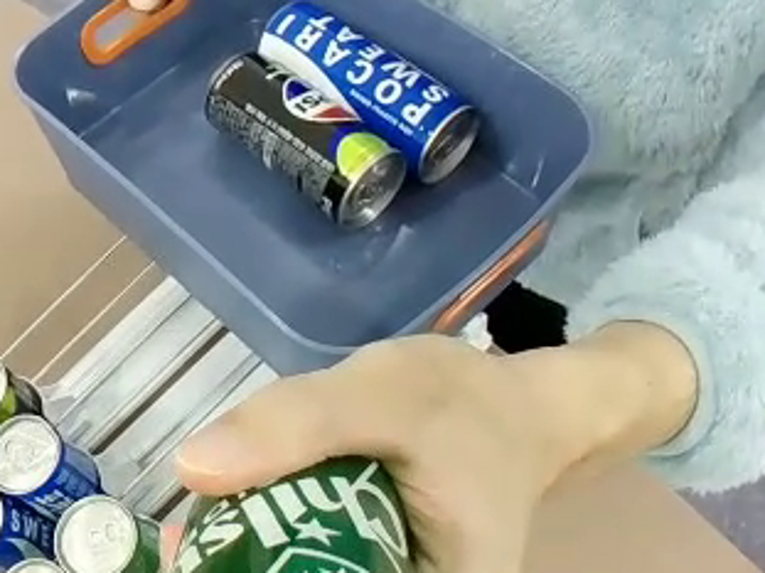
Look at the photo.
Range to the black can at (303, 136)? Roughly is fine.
Roughly 45 centimeters.

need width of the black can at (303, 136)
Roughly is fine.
Maybe 5 centimeters.

